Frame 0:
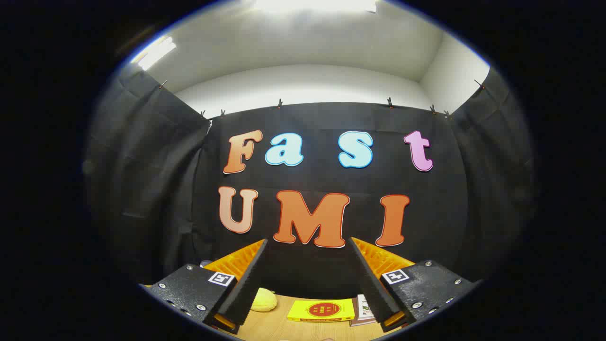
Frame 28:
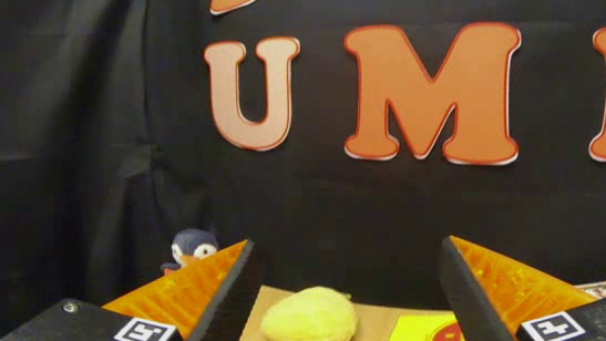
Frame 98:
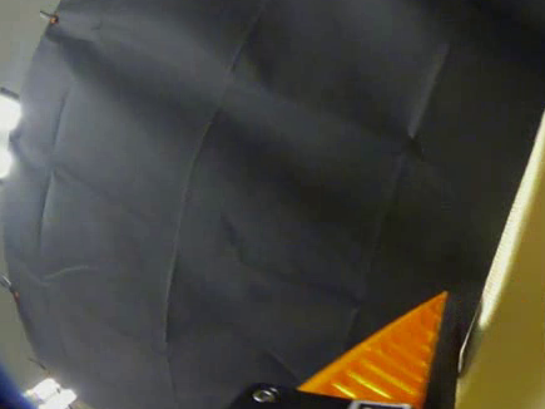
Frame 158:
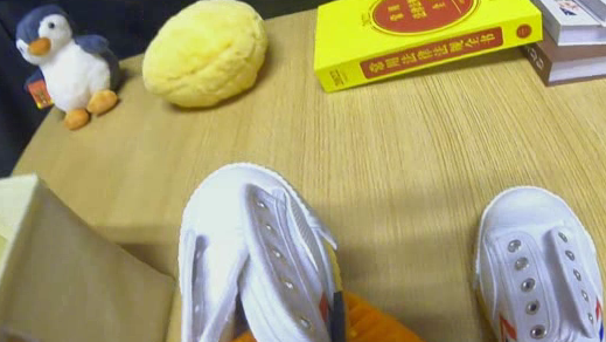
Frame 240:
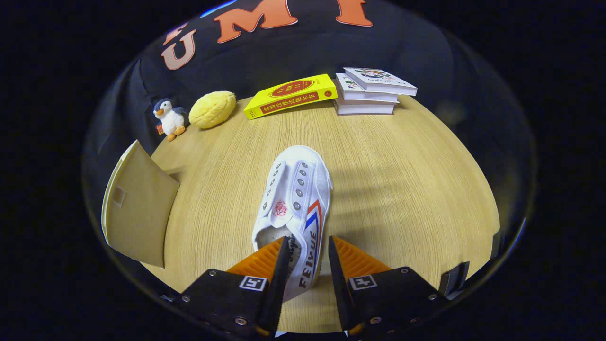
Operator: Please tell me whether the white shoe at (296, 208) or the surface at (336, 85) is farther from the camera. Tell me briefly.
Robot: It would be the surface at (336, 85).
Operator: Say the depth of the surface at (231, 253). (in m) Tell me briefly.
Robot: Estimated at 0.19 meters.
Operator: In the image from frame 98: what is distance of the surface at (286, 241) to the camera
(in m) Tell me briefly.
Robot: The depth is 0.75 meters.
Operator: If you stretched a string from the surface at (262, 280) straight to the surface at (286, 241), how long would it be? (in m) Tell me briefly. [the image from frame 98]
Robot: roughly 0.10 meters
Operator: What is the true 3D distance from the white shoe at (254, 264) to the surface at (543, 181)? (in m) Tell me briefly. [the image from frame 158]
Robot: It comes to 0.29 meters.
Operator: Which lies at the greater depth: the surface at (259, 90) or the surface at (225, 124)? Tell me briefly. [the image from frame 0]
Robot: My answer is the surface at (259, 90).
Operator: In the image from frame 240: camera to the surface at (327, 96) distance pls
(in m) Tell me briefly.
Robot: Around 0.37 meters.
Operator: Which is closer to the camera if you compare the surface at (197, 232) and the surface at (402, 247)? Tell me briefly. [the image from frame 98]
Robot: The surface at (402, 247) is the nearer one.
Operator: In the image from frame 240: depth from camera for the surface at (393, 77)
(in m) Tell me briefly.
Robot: Somewhere near 0.34 meters.
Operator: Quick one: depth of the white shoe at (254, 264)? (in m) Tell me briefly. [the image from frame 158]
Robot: It's roughly 0.13 meters from the lens.
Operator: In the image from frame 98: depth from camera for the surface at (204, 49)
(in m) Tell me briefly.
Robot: It's roughly 0.77 meters from the lens.
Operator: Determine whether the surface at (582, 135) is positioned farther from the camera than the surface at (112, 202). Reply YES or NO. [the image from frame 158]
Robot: NO
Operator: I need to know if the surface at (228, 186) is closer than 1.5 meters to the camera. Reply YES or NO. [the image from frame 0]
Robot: YES
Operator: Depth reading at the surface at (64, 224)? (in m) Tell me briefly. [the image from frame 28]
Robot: Looks like 0.93 meters.
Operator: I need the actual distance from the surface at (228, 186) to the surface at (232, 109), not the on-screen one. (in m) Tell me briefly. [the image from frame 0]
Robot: About 0.97 meters.
